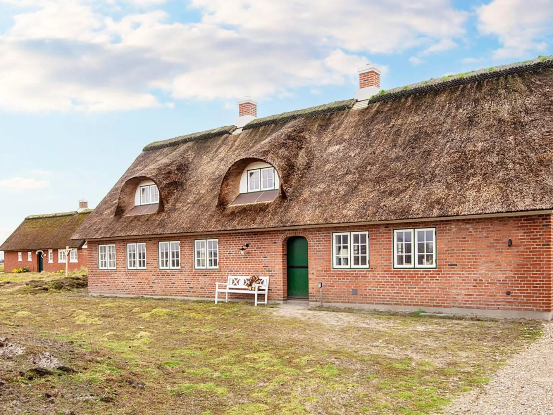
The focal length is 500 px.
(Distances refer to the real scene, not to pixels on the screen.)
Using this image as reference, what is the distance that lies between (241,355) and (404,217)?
5.87 m

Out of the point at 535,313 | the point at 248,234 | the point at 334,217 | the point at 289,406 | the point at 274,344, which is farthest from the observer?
the point at 248,234

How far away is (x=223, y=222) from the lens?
16.7 metres

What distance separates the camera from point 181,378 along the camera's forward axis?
7164 millimetres

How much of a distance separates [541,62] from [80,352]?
14.1 metres

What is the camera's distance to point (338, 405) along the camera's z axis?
6.20 m

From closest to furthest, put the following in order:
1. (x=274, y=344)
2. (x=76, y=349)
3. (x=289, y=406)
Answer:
1. (x=289, y=406)
2. (x=76, y=349)
3. (x=274, y=344)

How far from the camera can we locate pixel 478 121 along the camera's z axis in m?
13.9

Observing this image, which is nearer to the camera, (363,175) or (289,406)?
(289,406)

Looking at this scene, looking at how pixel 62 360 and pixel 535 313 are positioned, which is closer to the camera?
pixel 62 360

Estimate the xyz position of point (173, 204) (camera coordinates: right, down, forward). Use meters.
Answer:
(-3.92, -0.11, 19.08)

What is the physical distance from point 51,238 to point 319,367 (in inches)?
1334

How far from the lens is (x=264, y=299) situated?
1623cm

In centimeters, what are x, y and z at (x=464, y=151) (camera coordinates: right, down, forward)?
(492, -147, 1328)

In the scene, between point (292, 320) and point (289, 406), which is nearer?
point (289, 406)

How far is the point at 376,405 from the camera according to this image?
20.3 feet

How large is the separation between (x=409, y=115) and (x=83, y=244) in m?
26.6

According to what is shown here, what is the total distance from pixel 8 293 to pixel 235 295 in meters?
11.3

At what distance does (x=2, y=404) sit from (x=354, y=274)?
34.3ft

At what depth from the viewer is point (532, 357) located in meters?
8.39

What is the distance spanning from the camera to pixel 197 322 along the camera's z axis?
1255 cm

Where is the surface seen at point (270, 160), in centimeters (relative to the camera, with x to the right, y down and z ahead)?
(-20, -152, 1623)

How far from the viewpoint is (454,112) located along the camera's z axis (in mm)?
14770
